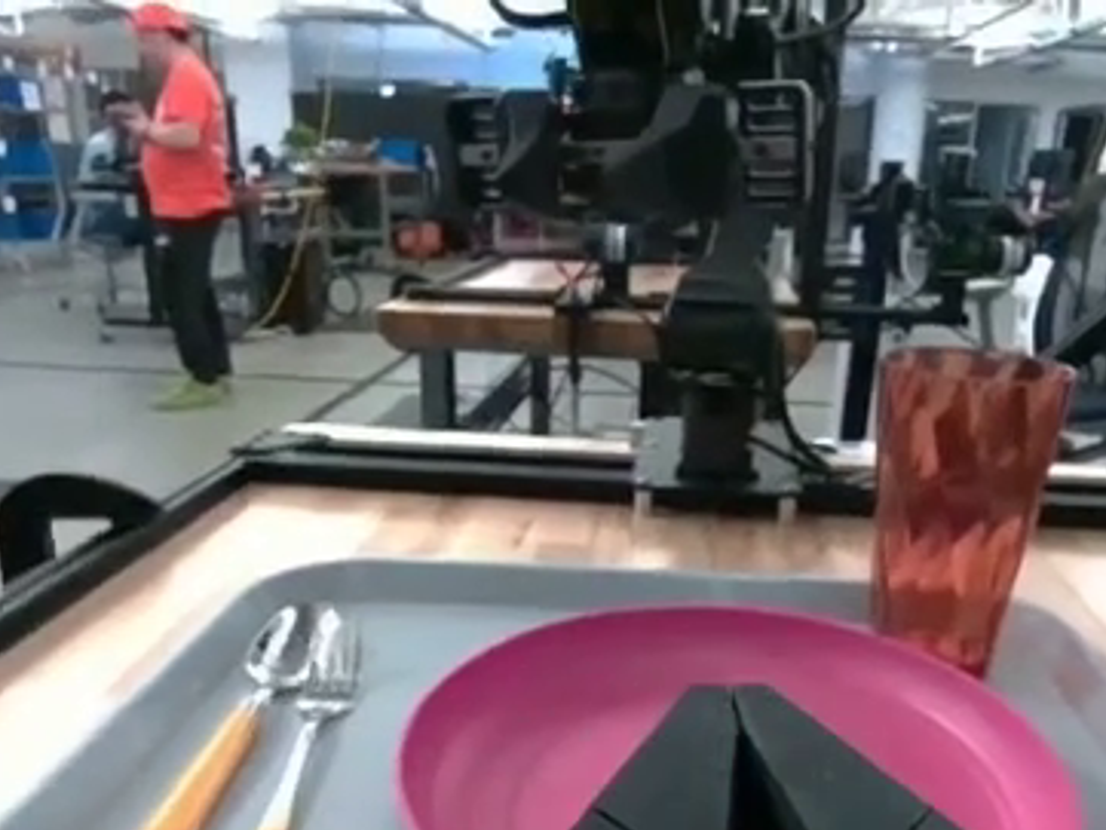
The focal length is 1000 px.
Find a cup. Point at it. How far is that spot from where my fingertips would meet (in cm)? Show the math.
Where the fingertips would meet: pixel (739, 732), depth ~ 11.0 cm
Cup: pixel (969, 402), depth ~ 44.7 cm
Forward = object depth - fingertip depth = 44.7 - 11.0 = 33.7 cm
Right of the fingertips ~ 13.5 cm
Down from the fingertips ~ -9.0 cm
Total distance = sqrt(forward**2 + right**2 + down**2) = sqrt(33.7**2 + 13.5**2 + (-9.0)**2) = 37.4 cm
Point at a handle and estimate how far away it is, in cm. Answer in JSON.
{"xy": [173, 825], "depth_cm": 36.7}
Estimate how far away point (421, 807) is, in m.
0.35
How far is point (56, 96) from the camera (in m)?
4.97
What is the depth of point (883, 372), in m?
0.48
